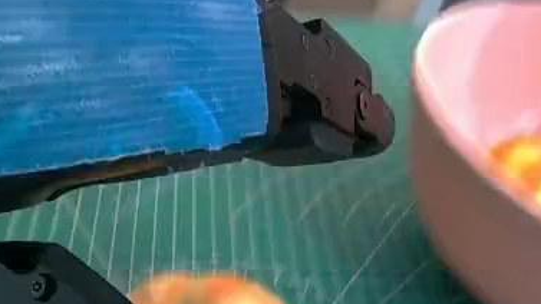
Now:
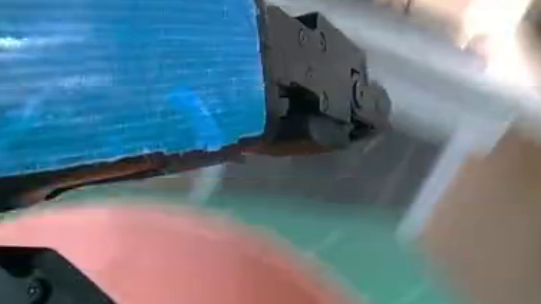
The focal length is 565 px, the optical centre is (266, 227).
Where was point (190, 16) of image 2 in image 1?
moved
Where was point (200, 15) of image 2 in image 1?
moved
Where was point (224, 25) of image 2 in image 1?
moved
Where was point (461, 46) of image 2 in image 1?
out of view
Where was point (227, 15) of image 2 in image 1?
moved
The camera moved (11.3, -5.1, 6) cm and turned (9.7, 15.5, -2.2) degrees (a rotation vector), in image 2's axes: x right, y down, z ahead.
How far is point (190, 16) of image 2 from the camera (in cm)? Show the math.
In image 1: it moved, so can't triangulate
Depth ≈ 7.2 cm
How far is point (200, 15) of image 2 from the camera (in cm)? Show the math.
In image 1: it moved, so can't triangulate
Depth ≈ 7.4 cm
